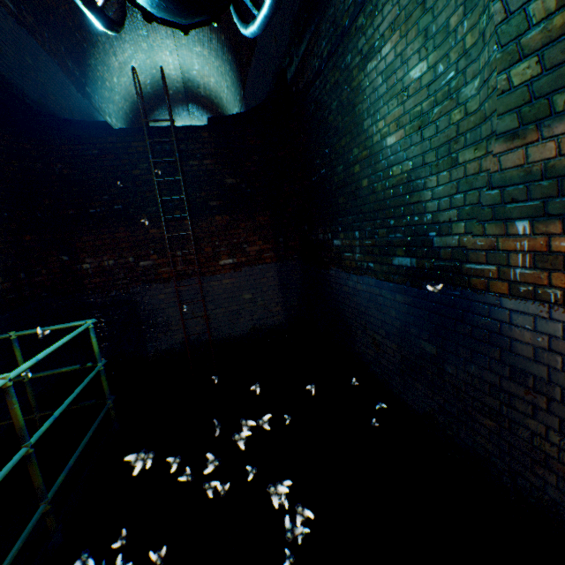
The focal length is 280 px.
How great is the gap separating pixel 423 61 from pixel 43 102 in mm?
7203

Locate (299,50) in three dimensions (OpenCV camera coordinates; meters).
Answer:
(0.26, -3.47, 4.23)

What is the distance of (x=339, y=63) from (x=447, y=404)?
374cm

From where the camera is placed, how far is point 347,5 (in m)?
2.91

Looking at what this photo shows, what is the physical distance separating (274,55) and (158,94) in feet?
33.5

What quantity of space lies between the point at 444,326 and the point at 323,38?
12.1ft

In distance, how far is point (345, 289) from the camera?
13.3 feet

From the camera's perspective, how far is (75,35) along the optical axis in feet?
24.1

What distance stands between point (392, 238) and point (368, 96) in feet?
4.71

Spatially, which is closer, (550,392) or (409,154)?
(550,392)

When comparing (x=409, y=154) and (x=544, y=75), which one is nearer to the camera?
(x=544, y=75)

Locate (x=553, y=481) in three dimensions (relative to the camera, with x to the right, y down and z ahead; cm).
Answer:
(161, 119, 168)

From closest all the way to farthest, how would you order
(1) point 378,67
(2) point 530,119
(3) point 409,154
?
(2) point 530,119
(3) point 409,154
(1) point 378,67

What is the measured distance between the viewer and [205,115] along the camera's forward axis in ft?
49.4

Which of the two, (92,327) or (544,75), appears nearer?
(544,75)

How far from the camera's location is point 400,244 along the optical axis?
270 cm

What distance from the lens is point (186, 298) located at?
18.0 feet

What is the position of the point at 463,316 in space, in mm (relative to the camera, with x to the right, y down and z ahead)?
(1357, 255, 2123)

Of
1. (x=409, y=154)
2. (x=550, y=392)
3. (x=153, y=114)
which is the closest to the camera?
(x=550, y=392)

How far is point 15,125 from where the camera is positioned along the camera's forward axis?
14.2 feet

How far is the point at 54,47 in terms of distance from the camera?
649 centimetres

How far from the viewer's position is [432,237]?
2.29 meters

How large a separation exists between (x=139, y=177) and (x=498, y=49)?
5157 mm
